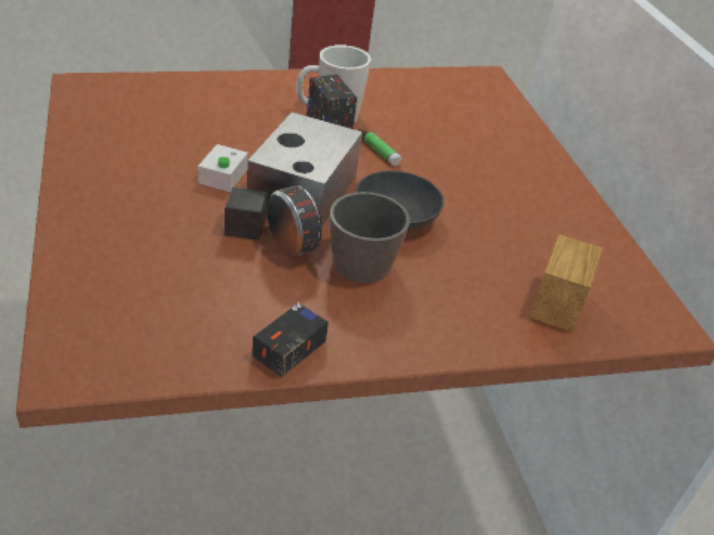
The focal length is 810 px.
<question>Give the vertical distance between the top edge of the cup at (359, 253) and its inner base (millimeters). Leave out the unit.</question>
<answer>69</answer>
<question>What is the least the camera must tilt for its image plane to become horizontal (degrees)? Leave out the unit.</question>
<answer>50</answer>
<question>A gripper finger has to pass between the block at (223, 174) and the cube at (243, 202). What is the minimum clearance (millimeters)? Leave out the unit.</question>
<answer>52</answer>
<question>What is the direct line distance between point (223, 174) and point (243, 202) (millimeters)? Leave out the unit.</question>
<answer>97</answer>
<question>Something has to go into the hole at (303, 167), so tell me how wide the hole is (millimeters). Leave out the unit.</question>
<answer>29</answer>
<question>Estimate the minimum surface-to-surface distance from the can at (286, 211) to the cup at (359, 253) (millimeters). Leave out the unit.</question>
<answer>9</answer>
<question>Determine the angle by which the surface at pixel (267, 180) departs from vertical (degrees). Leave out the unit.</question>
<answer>0</answer>
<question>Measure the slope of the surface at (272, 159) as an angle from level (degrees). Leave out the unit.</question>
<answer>2</answer>
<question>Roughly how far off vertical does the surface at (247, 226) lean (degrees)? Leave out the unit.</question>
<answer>0</answer>
